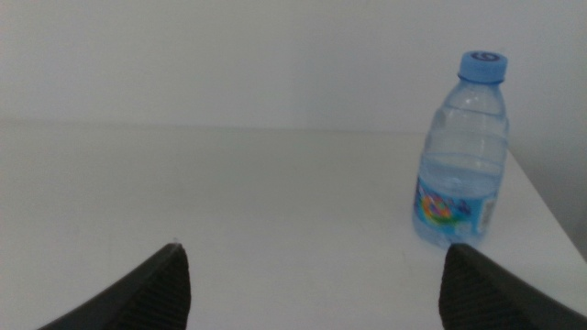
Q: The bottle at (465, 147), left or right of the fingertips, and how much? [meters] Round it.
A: right 0.13 m
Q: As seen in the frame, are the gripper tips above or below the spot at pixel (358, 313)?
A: above
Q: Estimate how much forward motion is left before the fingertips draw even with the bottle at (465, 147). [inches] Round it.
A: approximately 8 in
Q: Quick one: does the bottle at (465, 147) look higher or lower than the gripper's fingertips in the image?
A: higher
